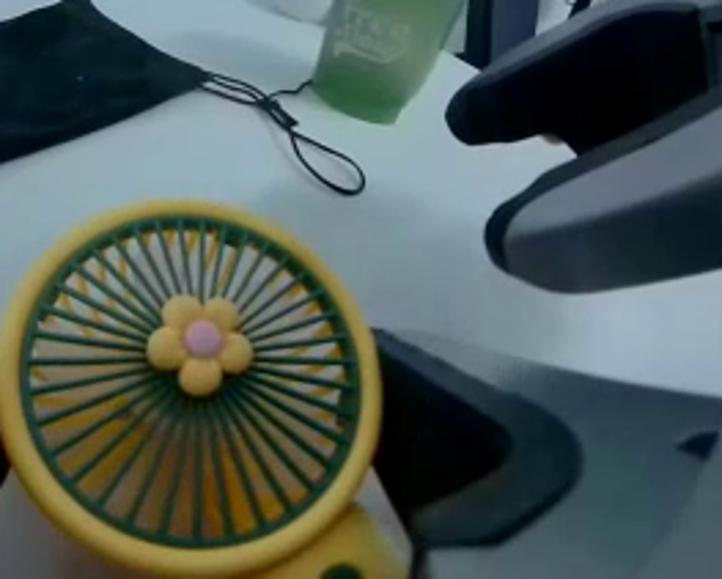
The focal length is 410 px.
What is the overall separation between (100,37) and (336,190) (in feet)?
0.582

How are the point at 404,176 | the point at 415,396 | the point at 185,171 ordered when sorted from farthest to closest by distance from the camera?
the point at 404,176
the point at 185,171
the point at 415,396

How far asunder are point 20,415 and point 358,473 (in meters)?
0.071

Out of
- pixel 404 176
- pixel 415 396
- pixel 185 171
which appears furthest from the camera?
pixel 404 176

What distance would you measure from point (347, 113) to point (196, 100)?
0.098 metres

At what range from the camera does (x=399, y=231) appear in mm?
197

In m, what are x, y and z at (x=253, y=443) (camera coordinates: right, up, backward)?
(-0.022, -0.036, -0.098)

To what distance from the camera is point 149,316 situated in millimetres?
89

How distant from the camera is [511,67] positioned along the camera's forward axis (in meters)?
0.147

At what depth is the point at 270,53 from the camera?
0.903 feet

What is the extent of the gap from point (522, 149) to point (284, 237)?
26.8 cm

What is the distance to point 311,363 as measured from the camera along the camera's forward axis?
4.18 inches

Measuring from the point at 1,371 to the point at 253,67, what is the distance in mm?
252

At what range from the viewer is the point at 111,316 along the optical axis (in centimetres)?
8.4

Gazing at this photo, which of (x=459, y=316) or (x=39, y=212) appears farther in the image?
(x=459, y=316)

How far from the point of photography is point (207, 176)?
0.167m

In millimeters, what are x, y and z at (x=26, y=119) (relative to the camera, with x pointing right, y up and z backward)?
(-143, 67, -129)

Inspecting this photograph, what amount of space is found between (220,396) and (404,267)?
0.107 meters

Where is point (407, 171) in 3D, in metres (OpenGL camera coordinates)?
(0.028, 0.063, -0.234)

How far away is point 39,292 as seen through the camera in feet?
0.239

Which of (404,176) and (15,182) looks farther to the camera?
(404,176)

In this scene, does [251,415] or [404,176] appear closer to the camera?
[251,415]

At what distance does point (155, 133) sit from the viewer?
16.9cm
